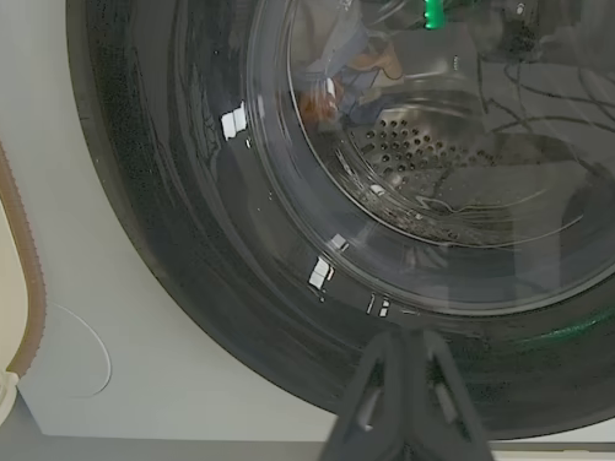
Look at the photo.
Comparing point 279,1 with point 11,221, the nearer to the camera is point 279,1.
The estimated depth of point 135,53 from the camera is 35 centimeters.
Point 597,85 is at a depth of 35 centimeters.
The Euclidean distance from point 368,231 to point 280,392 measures 16 centimeters.
